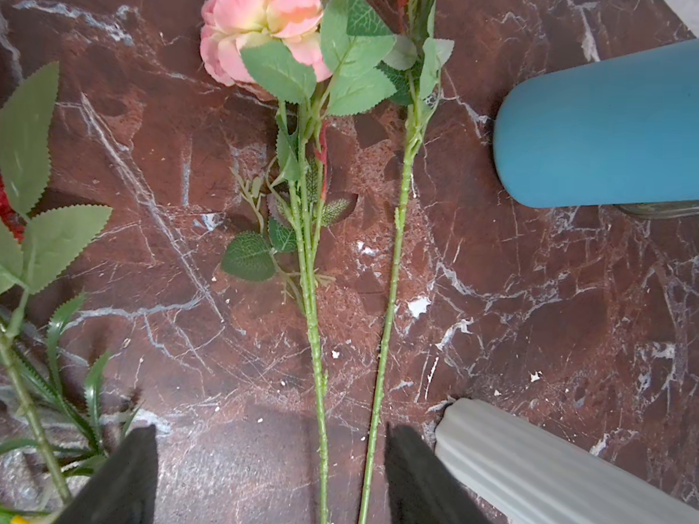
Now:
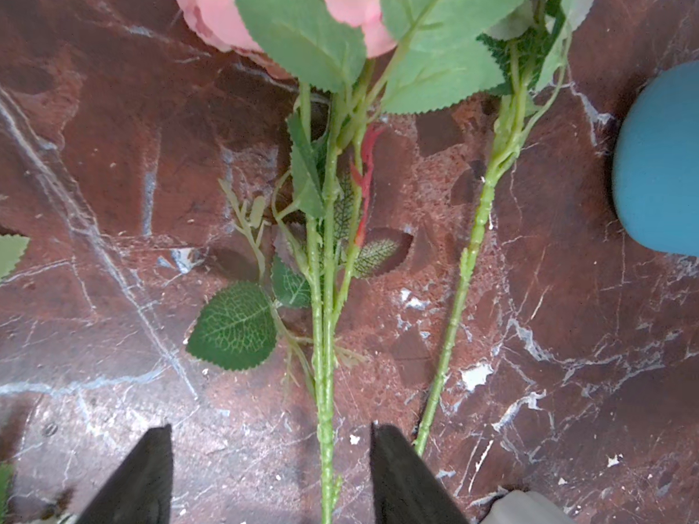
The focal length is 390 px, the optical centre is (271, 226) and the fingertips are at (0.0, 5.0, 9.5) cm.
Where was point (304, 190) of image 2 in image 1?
[287, 163]
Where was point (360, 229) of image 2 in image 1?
[323, 190]
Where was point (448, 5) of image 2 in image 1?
[357, 51]
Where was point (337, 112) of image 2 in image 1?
[302, 116]
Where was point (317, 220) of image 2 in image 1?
[296, 185]
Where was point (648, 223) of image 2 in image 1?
[524, 188]
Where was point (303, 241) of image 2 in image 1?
[288, 201]
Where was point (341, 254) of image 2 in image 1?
[313, 212]
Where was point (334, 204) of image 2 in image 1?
[305, 176]
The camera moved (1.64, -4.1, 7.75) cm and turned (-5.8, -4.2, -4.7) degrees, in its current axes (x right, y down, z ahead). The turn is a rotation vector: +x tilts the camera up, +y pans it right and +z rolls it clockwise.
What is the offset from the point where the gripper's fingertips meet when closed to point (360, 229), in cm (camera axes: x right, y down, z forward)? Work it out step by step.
Same point in image 1: (323, 190)
Lens distortion: small
With the camera's turn undone = (323, 190) rotated by (5.8, 4.2, 4.7) degrees = (358, 155)
Disparity in y = 155 - 229 = -74 px
Pixels from centre = 155 - 226 = -71 px
Depth = (focal length * move down - pixels from centre * move ahead) / disparity = (390 * (-4.1) - (-71) * 7.75) / (-74) = (-1599 - (-550.25)) / (-74) = -1048.75 / (-74) = 14.2 cm
Right of the camera = (x - centre x) * depth / focal length = (360 - 271) * 14.2 / 390 = 3.2 cm
Down from the camera = (y - centre y) * depth / focal length = (229 - 226) * 14.2 / 390 = 0.1 cm
Offset = (right, down, depth) - fingertips = (3.2, 0.1, 14.2) - (0.0, 5.0, 9.5) = (3.2, -4.9, 4.7) cm
Would the fingertips close on that exact spot? no
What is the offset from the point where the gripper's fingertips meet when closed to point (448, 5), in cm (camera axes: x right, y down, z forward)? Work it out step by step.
Same point in image 1: (357, 51)
Lens distortion: small, but non-square pixels can throw off triangulation
Depth ≈ 10.4 cm
Right of the camera ≈ 4.7 cm
Down from the camera ≈ -5.5 cm
Offset = (right, down, depth) - fingertips = (4.7, -5.5, 10.4) - (0.0, 5.0, 9.5) = (4.7, -10.5, 0.9) cm
Would the fingertips close on that exact spot? no
